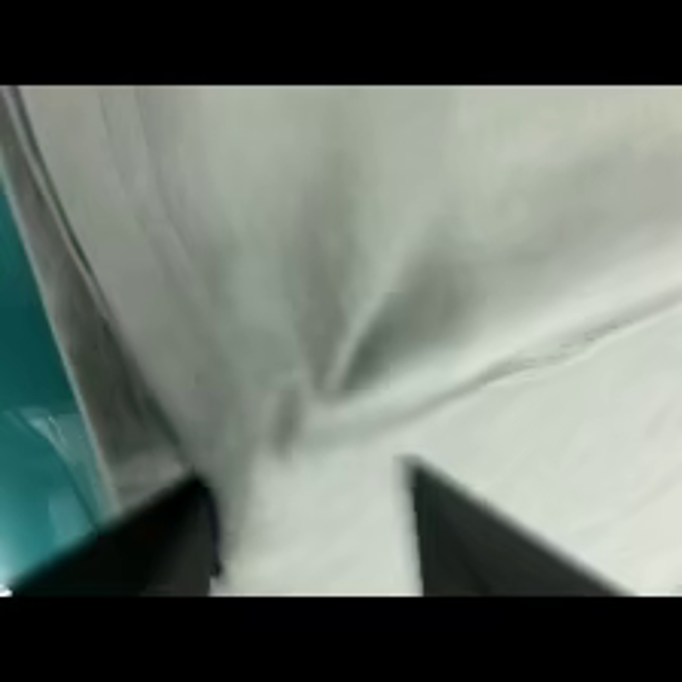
nearer of the surface at <44, 190> and the surface at <580, 534> ... the surface at <44, 190>
Distance (the surface at <59, 178>, the surface at <56, 111>) ... 1.4 centimeters
distance between the surface at <44, 190> and the surface at <580, 534> ... 26.9 centimeters
the surface at <56, 111> distance from lens ... 15.1 centimeters
the surface at <59, 178> range from camera ... 15.7 centimeters
